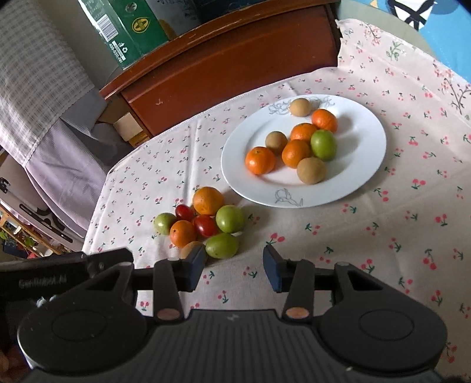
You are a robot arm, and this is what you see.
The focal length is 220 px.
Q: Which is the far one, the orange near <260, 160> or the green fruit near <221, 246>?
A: orange
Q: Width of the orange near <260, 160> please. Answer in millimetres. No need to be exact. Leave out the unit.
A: 32
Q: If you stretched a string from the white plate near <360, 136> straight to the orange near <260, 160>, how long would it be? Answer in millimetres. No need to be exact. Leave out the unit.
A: 123
